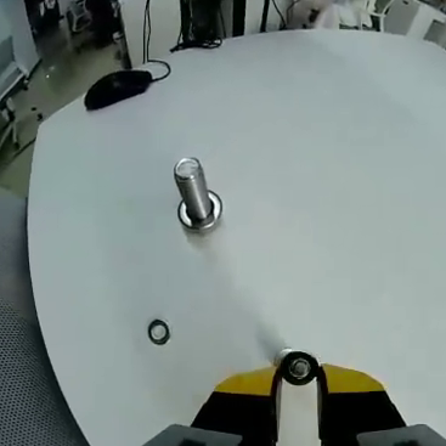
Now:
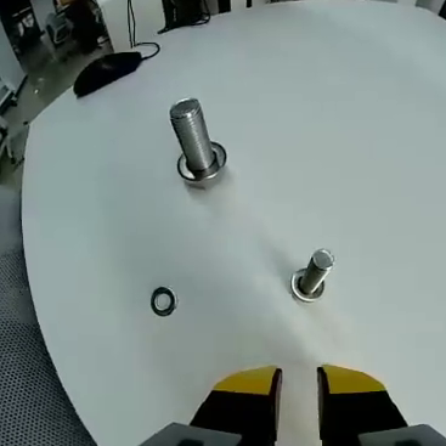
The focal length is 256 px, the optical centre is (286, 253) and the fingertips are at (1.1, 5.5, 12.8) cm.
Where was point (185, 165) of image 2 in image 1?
[184, 212]
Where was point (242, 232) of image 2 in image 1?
[232, 278]
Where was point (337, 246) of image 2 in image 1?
[321, 292]
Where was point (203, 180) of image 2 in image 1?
[201, 228]
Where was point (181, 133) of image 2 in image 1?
[183, 188]
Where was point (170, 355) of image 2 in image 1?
[163, 377]
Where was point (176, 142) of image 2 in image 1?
[178, 192]
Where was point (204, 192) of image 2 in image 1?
[201, 238]
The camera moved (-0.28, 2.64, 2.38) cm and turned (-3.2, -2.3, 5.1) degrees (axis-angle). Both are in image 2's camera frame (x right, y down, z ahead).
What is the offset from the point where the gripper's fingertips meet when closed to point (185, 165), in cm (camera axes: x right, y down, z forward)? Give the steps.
In image 1: (184, 212)
Lens distortion: too large to triangulate
Estimated depth ≈ 16.9 cm
Right of the camera ≈ -7.4 cm
Down from the camera ≈ -6.4 cm
Offset = (right, down, depth) - fingertips = (-7.4, -6.4, 16.9) - (1.1, 5.5, 12.8) = (-8.5, -11.9, 4.1) cm
Between the fingers? no
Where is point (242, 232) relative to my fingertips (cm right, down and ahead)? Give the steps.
In image 1: (232, 278)
Lens distortion: small
Without the rotation = (232, 278) rotated by (3.2, 2.3, -5.1) degrees = (245, 268)
Parallax in y = 268 - 232 = 36 px
Pixels from centre = 268 - 253 = 15 px
Depth = (focal length · move down - pixels from centre · move ahead) / parallax = (256 · 2.64 - 15 · 2.38) / 36 = (675.84 - 35.7) / 36 = 640.14 / 36 = 17.8 cm
Right of the camera = (x - centre x) · depth / focal length = (242 - 286) · 17.8 / 256 = -3.1 cm
Down from the camera = (y - centre y) · depth / focal length = (232 - 253) · 17.8 / 256 = -1.5 cm
Offset = (right, down, depth) - fingertips = (-3.1, -1.5, 17.8) - (1.1, 5.5, 12.8) = (-4.2, -7.0, 5.0) cm
Between the fingers? no
